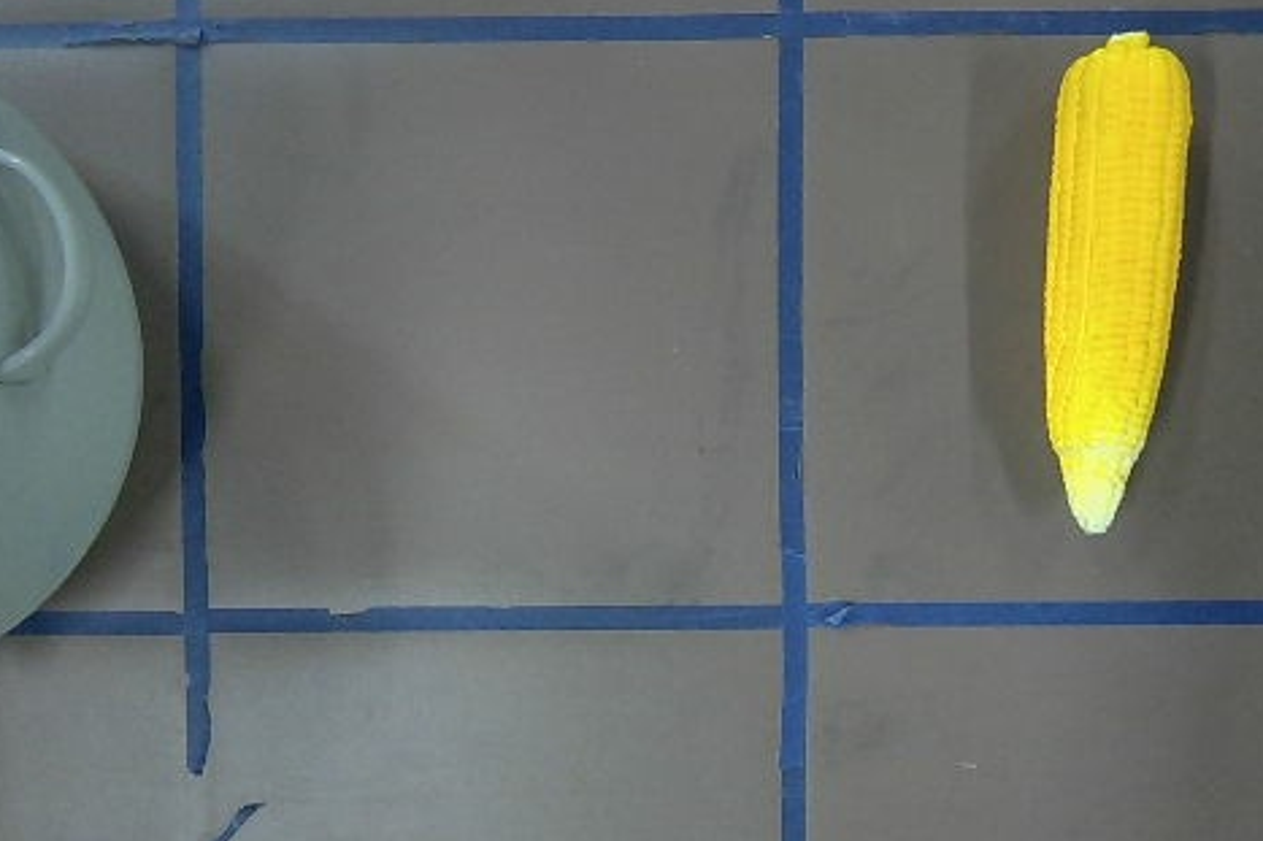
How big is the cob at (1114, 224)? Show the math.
True span ≈ 18.7 cm
Opposite edges: (1087, 531), (1131, 33)
Apparent span = √((1131 − 1087)² + (531 − 33)²) = 500 px
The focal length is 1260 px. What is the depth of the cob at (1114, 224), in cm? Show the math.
Depth = focal length × true span ÷ apparent span = 1260 × 18.7 ÷ 500 = 47.1 cm
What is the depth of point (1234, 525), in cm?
51.3
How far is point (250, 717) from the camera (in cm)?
51.7
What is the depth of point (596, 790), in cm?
51.8
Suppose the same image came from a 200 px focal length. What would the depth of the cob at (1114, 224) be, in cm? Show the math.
Depth = focal length × true span ÷ apparent span = 200 × 18.7 ÷ 500 = 7.5 cm
